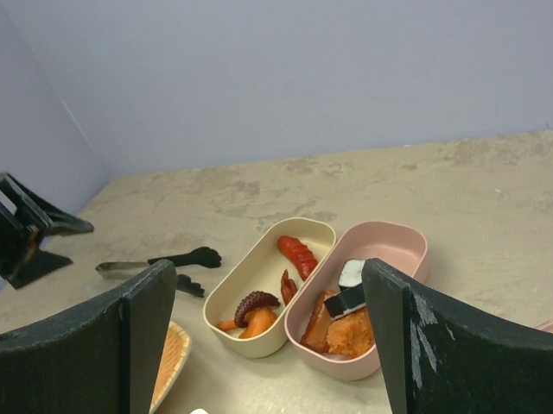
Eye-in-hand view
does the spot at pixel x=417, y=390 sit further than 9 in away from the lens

no

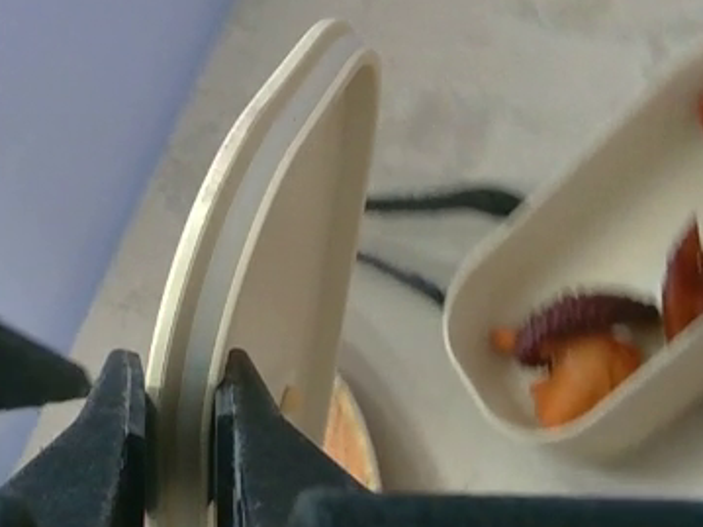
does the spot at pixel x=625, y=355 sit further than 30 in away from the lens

no

